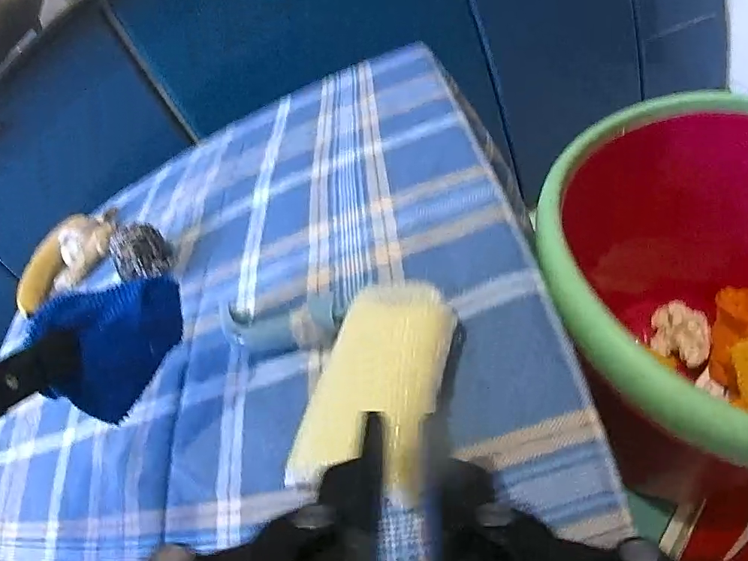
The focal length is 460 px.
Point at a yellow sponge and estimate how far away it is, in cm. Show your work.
Pixel: (391, 348)
Edges: (320, 376), (435, 401)
Size in pixels = √((435 − 320)² + (401 − 376)²) = 118 px
True size ≈ 4.3 cm
Distance = focal length × true size / size in pixels = 460 × 4.3 / 118 = 16.8 cm
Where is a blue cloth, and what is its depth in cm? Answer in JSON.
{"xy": [128, 324], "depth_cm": 16.3}
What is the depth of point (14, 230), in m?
0.508
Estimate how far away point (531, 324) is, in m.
0.176
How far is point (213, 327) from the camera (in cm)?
24.7
